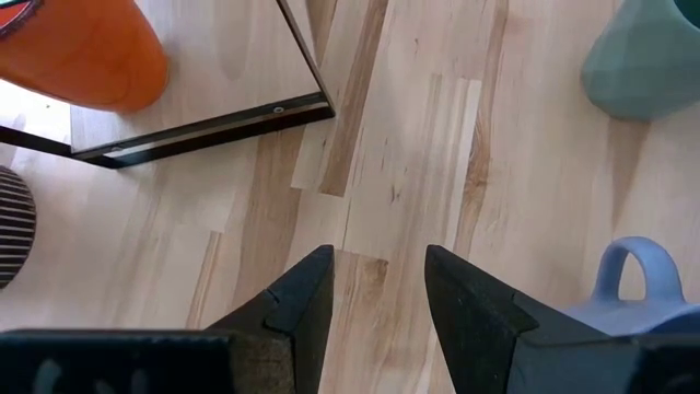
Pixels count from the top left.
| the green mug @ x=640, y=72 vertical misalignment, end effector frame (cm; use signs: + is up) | 5.5 |
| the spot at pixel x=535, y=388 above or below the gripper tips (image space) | below |
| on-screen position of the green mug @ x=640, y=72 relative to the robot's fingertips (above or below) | above |
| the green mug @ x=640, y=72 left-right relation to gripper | right |
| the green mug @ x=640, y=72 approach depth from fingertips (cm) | 12.7 |
